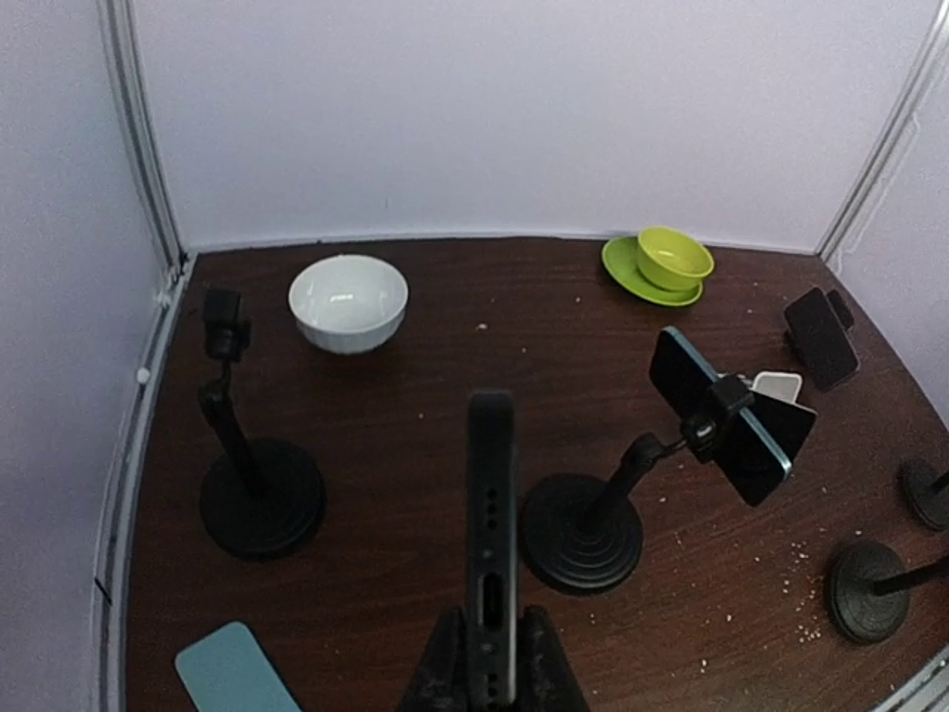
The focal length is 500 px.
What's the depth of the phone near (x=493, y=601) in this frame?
approx. 6.9 cm

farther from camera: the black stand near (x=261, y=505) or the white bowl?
the white bowl

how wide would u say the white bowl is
approx. 11.7 cm

